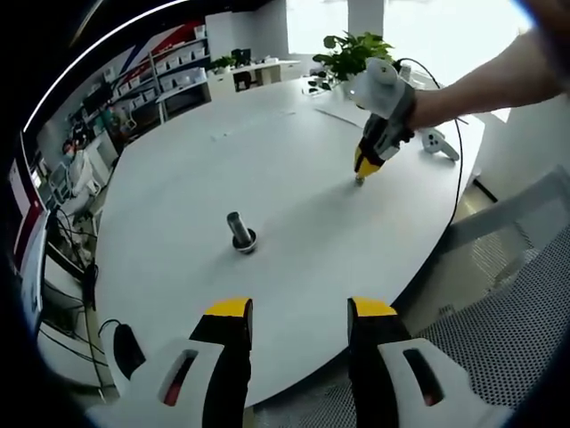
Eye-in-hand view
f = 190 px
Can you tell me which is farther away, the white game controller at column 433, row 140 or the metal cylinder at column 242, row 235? The white game controller
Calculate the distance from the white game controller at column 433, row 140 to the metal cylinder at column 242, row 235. Roughly 0.553 m
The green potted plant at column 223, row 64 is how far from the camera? Roughly 2.253 m
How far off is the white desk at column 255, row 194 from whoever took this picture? Roughly 0.341 m
